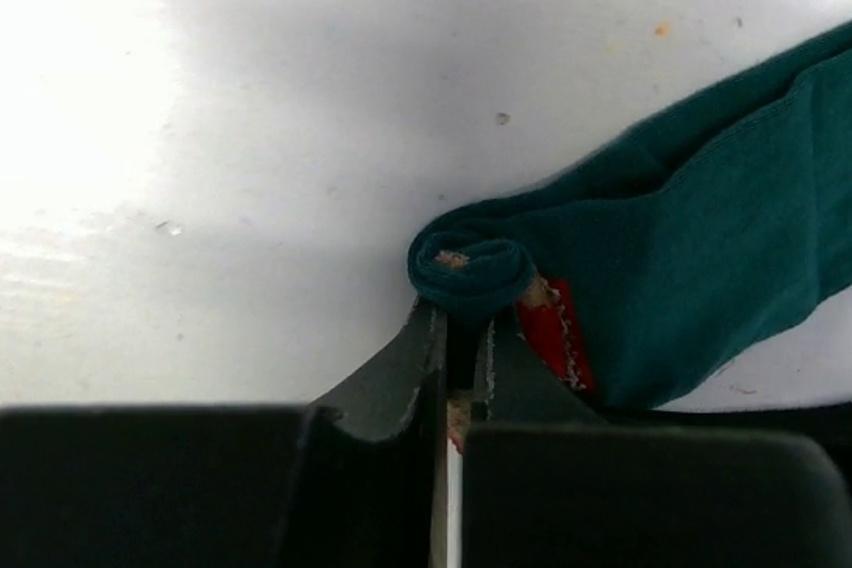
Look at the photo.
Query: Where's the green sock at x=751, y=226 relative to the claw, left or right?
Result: For the green sock at x=751, y=226, it's right.
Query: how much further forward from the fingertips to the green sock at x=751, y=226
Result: Close to 2.6 cm.
